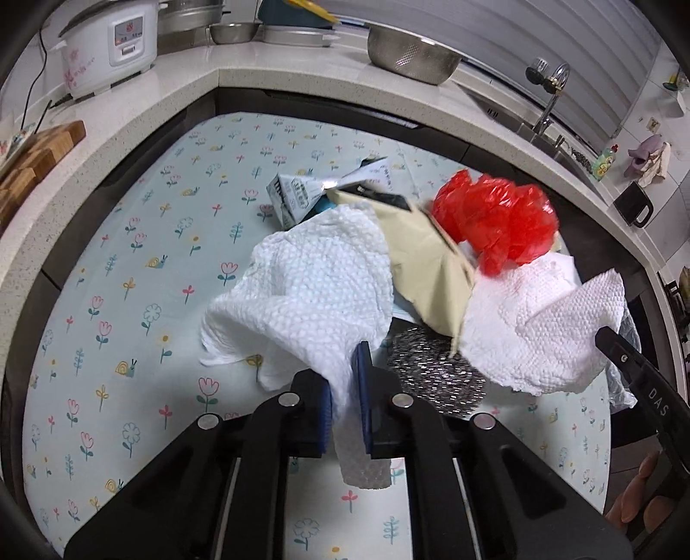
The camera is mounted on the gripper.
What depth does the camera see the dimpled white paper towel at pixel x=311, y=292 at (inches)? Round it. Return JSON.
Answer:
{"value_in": 5}
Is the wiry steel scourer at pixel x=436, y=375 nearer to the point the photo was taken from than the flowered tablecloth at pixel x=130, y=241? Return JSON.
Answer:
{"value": true}
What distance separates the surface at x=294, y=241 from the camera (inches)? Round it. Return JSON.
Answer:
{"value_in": 5}
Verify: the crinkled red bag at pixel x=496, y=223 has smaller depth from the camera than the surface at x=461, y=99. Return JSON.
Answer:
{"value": true}
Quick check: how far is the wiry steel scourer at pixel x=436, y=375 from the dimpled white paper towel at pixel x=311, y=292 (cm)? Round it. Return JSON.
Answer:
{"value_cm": 9}
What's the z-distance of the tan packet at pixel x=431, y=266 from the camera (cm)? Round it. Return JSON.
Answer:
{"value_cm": 16}
